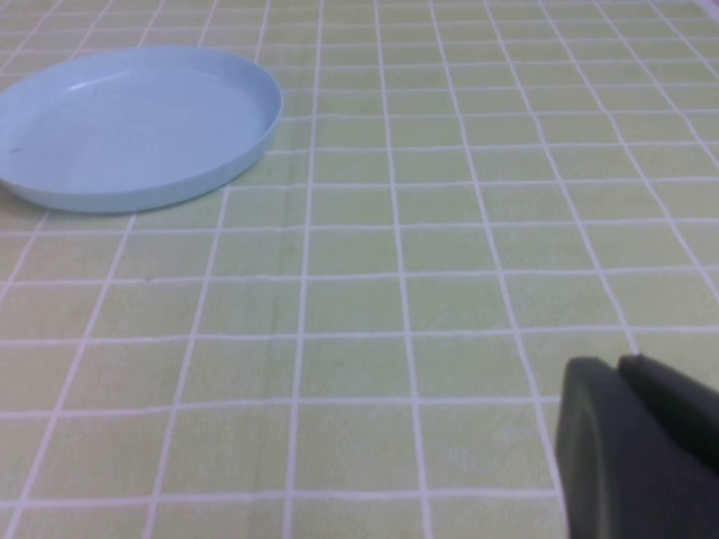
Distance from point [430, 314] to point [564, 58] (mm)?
around 305 millimeters
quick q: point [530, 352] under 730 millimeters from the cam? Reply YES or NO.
YES
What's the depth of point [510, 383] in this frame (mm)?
around 286 millimeters
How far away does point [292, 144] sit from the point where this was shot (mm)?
around 437 millimeters
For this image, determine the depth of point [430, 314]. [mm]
around 317 millimeters
